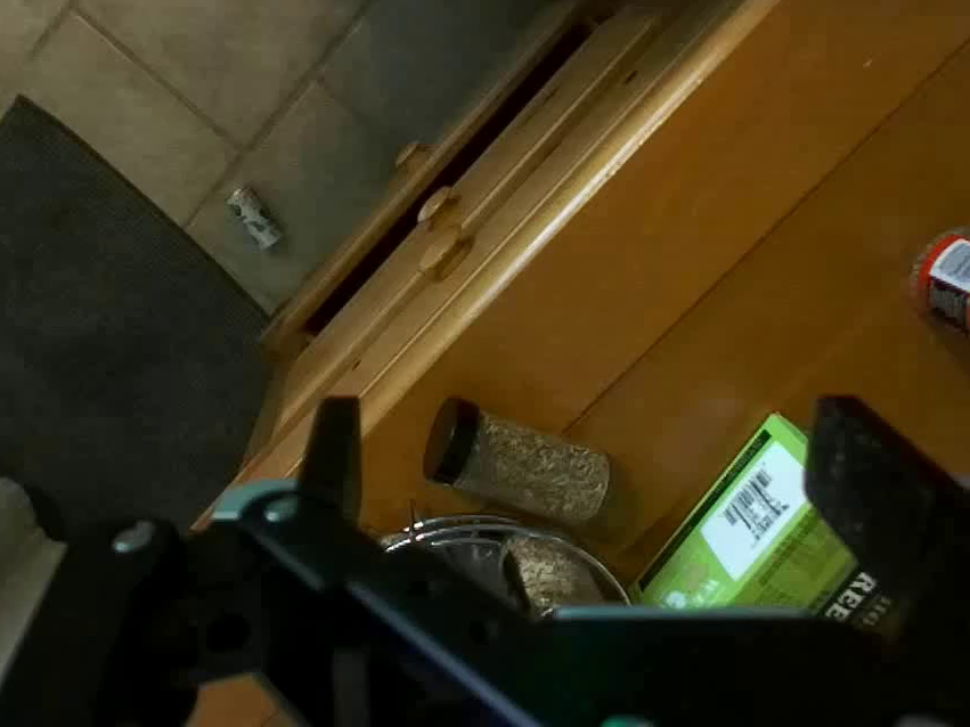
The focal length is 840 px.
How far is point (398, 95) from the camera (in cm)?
127.3
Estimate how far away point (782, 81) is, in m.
0.397
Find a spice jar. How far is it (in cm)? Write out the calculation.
Location: (498, 460)
Edge pixels: (504, 504), (530, 430)
Size in the image = √((530 − 504)² + (504 − 430)²) = 78 px
Physical size ≈ 4.0 cm
Depth = focal length × physical size / size in the image = 840 × 4.0 / 78 = 43.1 cm
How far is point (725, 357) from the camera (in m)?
0.446
